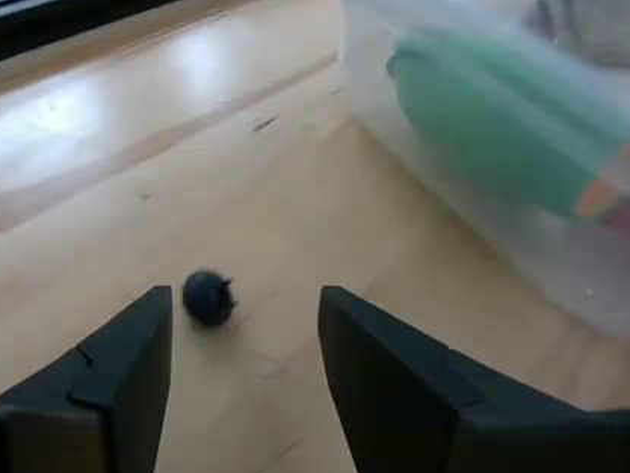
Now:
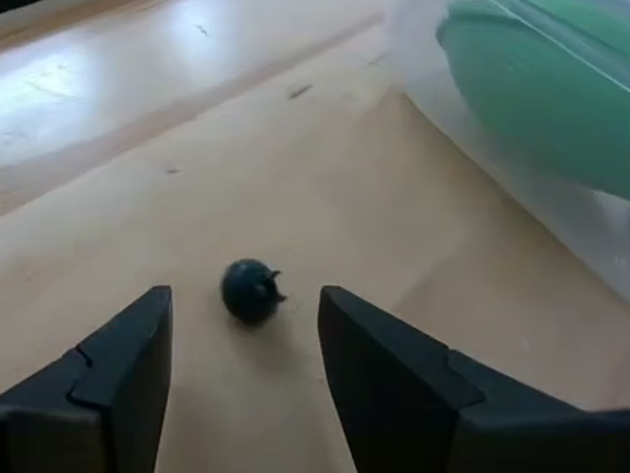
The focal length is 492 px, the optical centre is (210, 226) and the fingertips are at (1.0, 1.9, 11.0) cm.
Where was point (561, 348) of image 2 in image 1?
[490, 345]
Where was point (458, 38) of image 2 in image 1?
[405, 72]
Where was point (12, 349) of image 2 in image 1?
out of view
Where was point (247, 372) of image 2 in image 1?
[203, 371]
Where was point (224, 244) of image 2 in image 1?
[188, 258]
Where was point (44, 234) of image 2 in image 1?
[30, 254]
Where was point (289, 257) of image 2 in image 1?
[243, 269]
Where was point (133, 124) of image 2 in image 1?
[114, 156]
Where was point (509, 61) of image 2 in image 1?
[445, 92]
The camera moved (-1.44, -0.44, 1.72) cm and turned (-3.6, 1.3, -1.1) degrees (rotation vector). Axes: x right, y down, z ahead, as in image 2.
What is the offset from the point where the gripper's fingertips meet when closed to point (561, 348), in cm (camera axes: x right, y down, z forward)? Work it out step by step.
Match in image 1: (490, 345)
Lens distortion: small
With the camera's turn undone = (490, 345) rotated by (3.6, -1.3, 1.1) degrees = (470, 317)
Shift in x = 470 - 561 = -91 px
Pixels from centre = 470 - 210 = 260 px
Depth = (focal length * move right - pixels from centre * move ahead) / shift = (492 * (-1.44) - 260 * 1.72) / (-91) = (-708.48 - 447.2) / (-91) = -1155.68 / (-91) = 12.7 cm
Right of the camera = (x - centre x) * depth / focal length = (561 - 210) * 12.7 / 492 = 9.1 cm
Down from the camera = (y - centre y) * depth / focal length = (348 - 226) * 12.7 / 492 = 3.1 cm
Offset = (right, down, depth) - fingertips = (9.1, 3.1, 12.7) - (1.0, 1.9, 11.0) = (8.1, 1.2, 1.7) cm
Is that point where the fingertips would close? no
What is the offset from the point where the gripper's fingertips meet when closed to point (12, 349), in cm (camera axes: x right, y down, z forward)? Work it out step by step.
Match in image 1: out of view, so can't triangulate
Estimated depth: about 11.6 cm
Right of the camera = (x - centre x) * depth / focal length = (12 - 210) * 11.6 / 492 = -4.7 cm
Down from the camera = (y - centre y) * depth / focal length = (349 - 226) * 11.6 / 492 = 2.9 cm
Offset = (right, down, depth) - fingertips = (-4.7, 2.9, 11.6) - (1.0, 1.9, 11.0) = (-5.7, 1.0, 0.6) cm
Is that point where the fingertips would close? no
